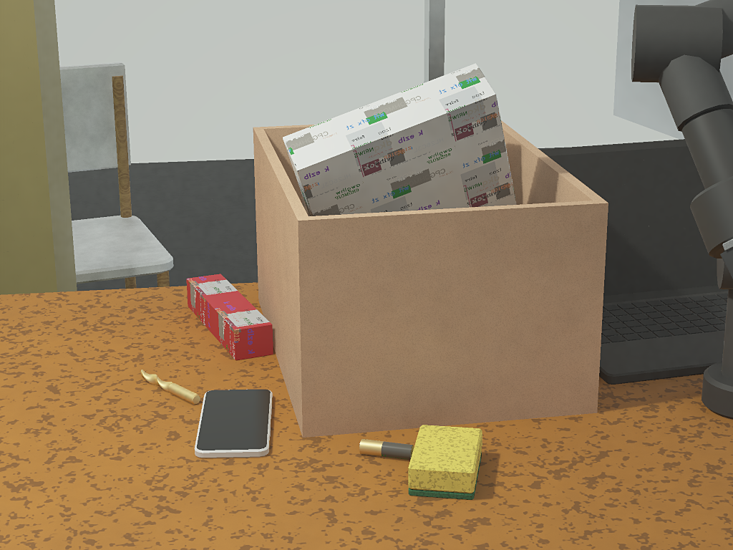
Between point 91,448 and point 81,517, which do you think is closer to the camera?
point 81,517

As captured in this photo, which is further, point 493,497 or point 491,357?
point 491,357

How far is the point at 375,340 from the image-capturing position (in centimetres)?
131.5

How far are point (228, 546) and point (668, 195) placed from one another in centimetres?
79.2

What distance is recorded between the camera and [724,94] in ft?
3.658

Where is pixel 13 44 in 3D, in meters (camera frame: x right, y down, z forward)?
(-0.585, -0.382, 2.273)

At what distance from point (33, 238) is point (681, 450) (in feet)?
4.624

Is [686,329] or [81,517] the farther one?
[686,329]

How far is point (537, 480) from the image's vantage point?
4.091ft

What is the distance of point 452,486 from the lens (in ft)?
3.967

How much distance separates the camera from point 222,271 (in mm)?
4512

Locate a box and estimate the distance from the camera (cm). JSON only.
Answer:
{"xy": [408, 152], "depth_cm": 136.9}

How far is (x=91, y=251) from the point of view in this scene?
126.52 inches

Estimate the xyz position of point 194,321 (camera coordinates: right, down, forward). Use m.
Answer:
(-0.206, 0.055, 1.639)

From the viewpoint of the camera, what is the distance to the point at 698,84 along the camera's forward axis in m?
1.113

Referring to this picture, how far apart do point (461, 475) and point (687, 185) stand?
637 millimetres

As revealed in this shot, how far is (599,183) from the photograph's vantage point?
1653mm

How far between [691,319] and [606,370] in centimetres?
19.4
